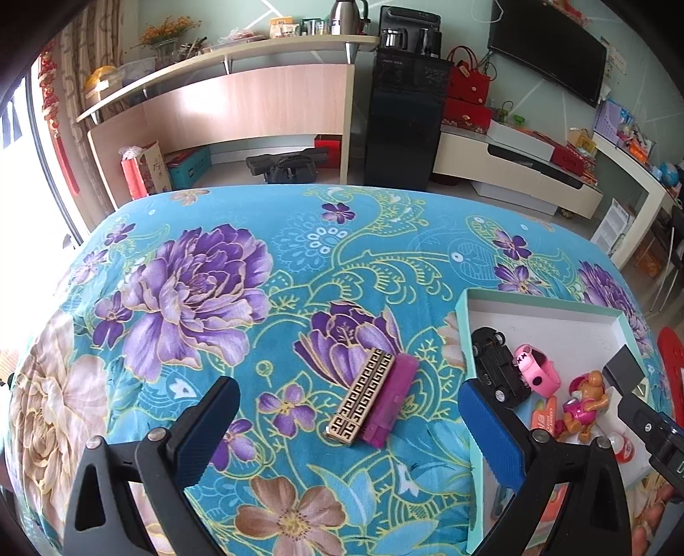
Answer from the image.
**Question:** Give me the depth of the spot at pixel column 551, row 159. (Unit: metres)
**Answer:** Approximately 1.027 m.

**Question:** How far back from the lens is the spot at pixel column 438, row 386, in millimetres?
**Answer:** Approximately 199 mm.

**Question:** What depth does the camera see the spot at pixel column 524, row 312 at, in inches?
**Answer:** Approximately 9.4 in.

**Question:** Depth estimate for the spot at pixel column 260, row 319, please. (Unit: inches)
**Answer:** Approximately 9.0 in.

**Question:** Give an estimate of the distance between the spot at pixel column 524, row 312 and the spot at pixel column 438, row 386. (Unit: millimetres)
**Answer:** Approximately 137 mm.

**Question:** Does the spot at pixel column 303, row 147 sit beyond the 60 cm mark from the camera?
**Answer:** Yes.

